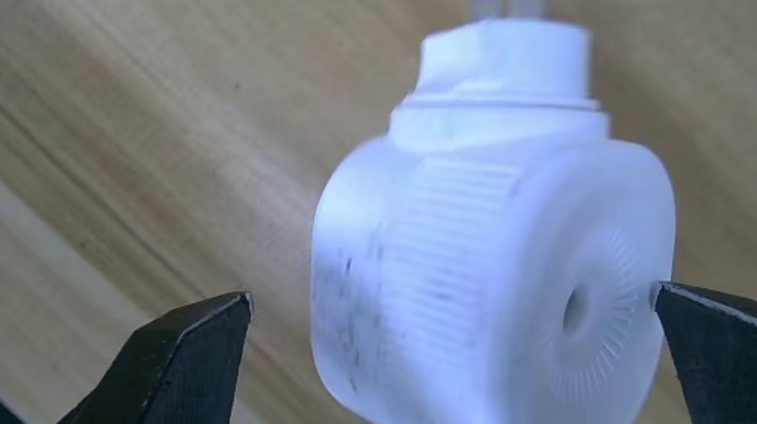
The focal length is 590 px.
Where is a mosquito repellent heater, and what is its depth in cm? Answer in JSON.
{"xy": [488, 307], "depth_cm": 8.0}
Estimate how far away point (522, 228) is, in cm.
8.0
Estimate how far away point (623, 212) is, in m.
0.10
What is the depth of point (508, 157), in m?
0.09
